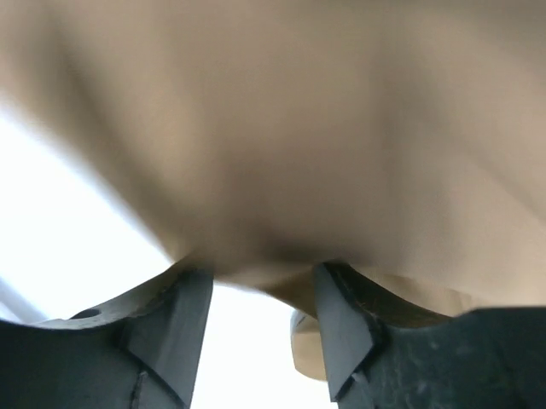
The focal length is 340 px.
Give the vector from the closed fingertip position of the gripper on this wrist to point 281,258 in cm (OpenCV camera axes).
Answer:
(0.8, 0.4, 0.6)

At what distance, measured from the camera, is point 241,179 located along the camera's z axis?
0.446 feet

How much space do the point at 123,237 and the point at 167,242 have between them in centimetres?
2.3

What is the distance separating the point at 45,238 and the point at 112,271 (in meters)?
0.036

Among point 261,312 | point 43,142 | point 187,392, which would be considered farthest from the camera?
point 261,312

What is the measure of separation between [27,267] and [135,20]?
0.144 m

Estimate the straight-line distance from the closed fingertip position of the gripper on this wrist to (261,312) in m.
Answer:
0.043

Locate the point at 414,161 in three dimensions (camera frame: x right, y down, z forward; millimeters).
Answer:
(53, -17, 129)

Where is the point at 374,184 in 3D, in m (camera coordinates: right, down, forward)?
(0.040, -0.009, 0.134)

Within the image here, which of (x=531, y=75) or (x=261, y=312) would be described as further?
(x=261, y=312)

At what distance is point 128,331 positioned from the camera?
0.066m

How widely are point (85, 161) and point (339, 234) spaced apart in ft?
0.367

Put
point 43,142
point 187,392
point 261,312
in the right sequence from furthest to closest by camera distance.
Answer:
point 261,312 > point 43,142 > point 187,392

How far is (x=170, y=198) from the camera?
144mm

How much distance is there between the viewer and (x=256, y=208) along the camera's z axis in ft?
0.467

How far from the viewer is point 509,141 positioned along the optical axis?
122 millimetres

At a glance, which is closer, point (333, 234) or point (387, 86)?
point (387, 86)

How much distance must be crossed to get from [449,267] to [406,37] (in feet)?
0.351

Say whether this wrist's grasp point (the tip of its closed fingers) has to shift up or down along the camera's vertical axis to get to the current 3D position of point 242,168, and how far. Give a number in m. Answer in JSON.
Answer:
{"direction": "up", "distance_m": 0.034}

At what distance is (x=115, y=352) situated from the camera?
0.060 m

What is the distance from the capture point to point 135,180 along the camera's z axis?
14.1cm

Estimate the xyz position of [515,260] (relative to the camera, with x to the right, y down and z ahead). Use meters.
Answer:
(0.112, 0.025, 0.155)

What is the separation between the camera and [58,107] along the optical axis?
0.127 meters

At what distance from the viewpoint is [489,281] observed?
16.3 centimetres

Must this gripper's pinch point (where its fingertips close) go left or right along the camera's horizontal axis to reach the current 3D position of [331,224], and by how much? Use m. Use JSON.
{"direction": "right", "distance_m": 0.029}

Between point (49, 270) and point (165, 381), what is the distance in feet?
0.425
